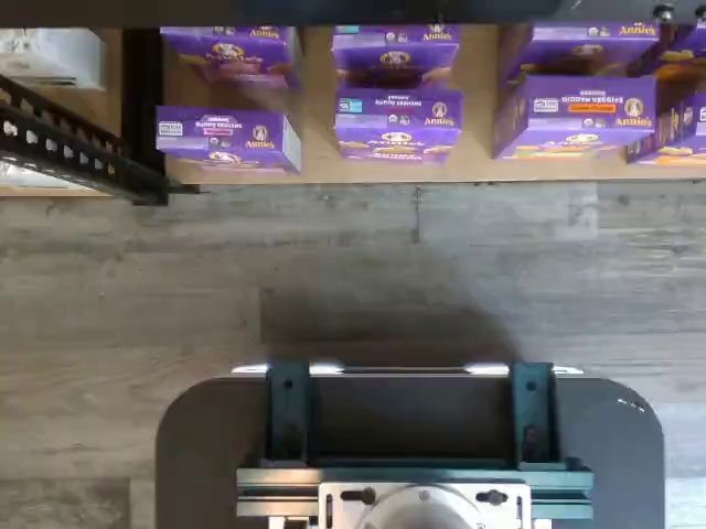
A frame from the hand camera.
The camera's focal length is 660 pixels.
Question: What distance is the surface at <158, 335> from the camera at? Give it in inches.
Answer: around 39.8 in

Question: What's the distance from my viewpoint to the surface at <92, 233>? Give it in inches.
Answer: around 39.9 in

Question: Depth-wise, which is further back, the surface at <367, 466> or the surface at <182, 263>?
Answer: the surface at <182, 263>

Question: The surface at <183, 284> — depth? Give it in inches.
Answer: around 39.7 in

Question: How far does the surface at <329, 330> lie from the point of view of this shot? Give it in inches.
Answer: around 39.5 in

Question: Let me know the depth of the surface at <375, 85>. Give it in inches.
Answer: around 34.0 in

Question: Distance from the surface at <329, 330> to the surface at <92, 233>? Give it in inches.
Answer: around 15.3 in

